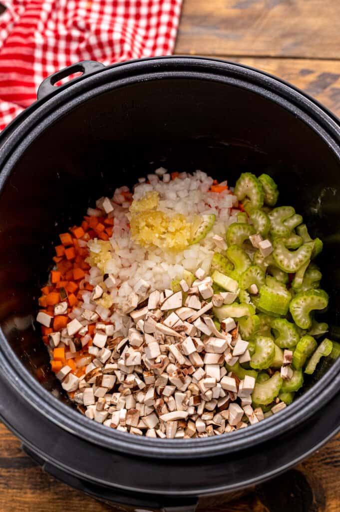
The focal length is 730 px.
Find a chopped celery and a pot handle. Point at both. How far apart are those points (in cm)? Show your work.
Chopped celery: pixel (291, 256), depth ≈ 52.3 cm
Pot handle: pixel (64, 73), depth ≈ 49.7 cm
Difference in the image plane ≈ 20.1 cm
Depth difference = 52.3 - 49.7 = 2.6 cm
Straight-line distance = √(difference in the image plane² + depth difference²) = √(20.1² + 2.6²) = 20.3 cm
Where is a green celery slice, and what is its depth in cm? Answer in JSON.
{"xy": [307, 306], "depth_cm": 50.5}
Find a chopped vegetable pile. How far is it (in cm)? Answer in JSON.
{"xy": [186, 307], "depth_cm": 51.7}
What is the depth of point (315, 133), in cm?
48.4
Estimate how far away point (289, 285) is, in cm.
53.5
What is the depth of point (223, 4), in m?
0.644
